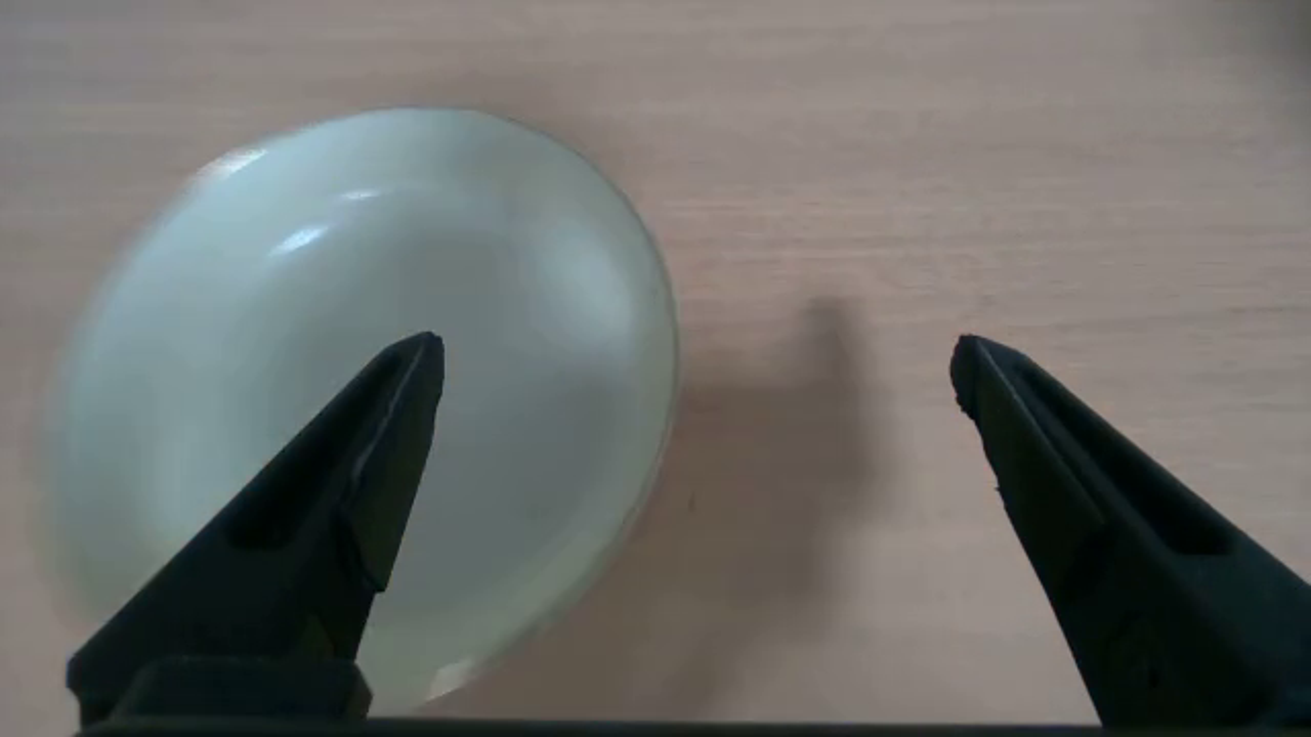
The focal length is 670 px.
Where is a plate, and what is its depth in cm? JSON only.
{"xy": [394, 224], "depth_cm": 19.6}
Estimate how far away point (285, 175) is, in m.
0.181
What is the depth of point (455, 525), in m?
0.159
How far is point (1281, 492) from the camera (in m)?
0.155
